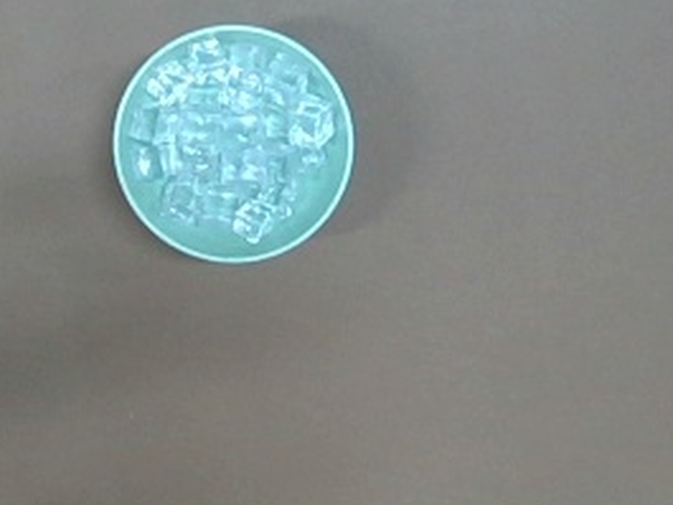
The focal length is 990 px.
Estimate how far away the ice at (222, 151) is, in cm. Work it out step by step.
Real size ≈ 11.2 cm
Edges: (197, 228), (258, 45)
Size in pixels = √((258 − 197)² + (228 − 45)²) = 193 px
Distance = focal length × real size ÷ size in pixels = 990 × 11.2 ÷ 193 = 57.5 cm
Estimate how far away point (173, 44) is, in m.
0.541
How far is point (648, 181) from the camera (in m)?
0.611
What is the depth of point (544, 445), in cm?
64.1
